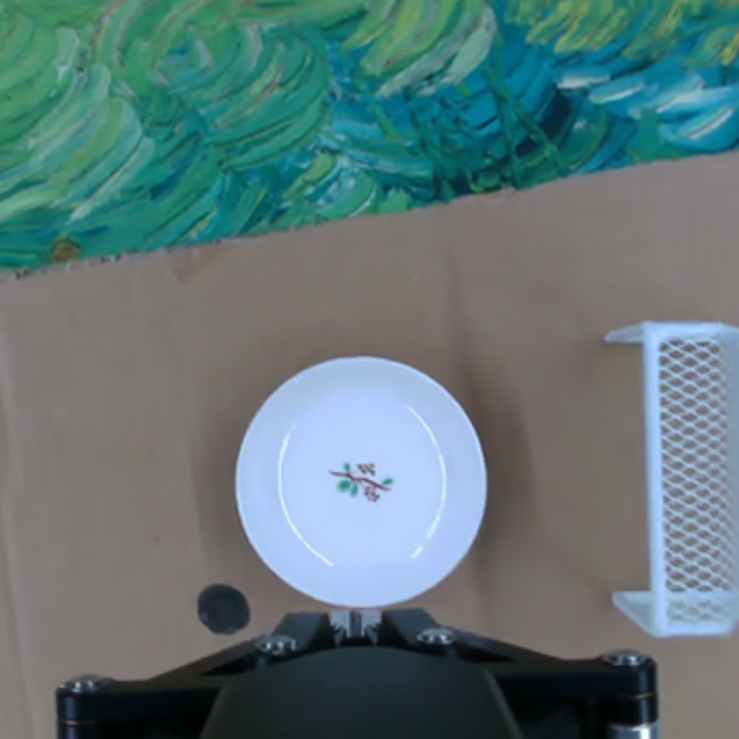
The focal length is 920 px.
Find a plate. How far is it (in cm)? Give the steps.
Pixel: (360, 481)
Endpoints: (237, 482), (485, 482)
Span in pixels = 485 - 237 = 248 px
Physical span ≈ 10.3 cm
Distance = focal length · physical span / span in pixels = 920 · 10.3 / 248 = 38.2 cm
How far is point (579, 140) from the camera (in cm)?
40.4
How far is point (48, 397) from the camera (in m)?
0.403
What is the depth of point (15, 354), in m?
0.403
